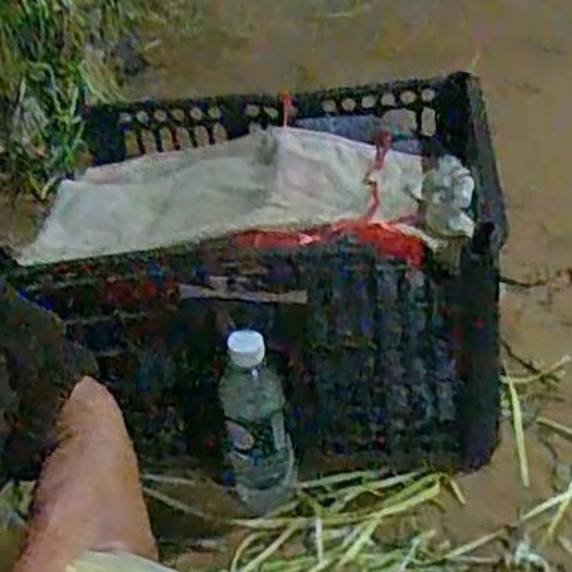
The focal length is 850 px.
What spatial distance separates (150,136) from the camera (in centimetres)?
104.7

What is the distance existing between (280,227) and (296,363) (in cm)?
13.5

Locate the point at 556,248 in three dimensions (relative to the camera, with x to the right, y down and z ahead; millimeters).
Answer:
(360, -50, 1131)

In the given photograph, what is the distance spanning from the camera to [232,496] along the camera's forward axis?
0.904 meters

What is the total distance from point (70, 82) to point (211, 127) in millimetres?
560

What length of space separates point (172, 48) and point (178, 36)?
3.7cm

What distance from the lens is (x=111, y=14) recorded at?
1.763 metres

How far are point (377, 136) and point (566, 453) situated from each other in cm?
39.6

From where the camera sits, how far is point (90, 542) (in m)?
0.388

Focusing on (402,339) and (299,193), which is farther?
(299,193)

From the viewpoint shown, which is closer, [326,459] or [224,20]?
[326,459]

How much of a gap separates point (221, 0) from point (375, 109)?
4.430 feet

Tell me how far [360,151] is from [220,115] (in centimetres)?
18.9

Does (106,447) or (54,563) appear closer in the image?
(54,563)

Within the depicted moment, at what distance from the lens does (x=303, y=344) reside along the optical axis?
82.3cm

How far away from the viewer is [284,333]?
816 mm

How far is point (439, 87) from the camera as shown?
0.938 m

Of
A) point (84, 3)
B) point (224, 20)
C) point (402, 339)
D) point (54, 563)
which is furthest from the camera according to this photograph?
point (224, 20)

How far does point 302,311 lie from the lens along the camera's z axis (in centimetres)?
79.5

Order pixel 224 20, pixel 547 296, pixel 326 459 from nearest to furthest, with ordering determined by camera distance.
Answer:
1. pixel 326 459
2. pixel 547 296
3. pixel 224 20

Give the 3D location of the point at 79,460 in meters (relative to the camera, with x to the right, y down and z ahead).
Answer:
(-0.097, 0.082, 0.406)

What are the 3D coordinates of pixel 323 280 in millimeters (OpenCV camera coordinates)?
(34, -6, 773)

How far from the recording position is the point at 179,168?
1000 millimetres
